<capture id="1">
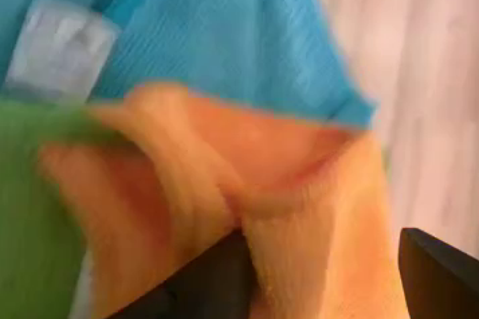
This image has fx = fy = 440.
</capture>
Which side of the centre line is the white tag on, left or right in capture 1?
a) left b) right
a
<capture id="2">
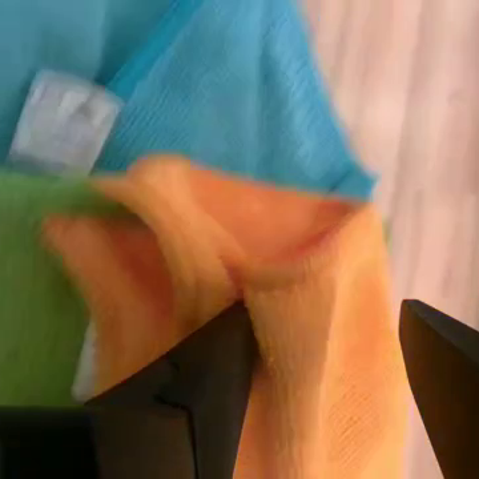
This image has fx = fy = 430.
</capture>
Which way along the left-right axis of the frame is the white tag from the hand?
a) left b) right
a
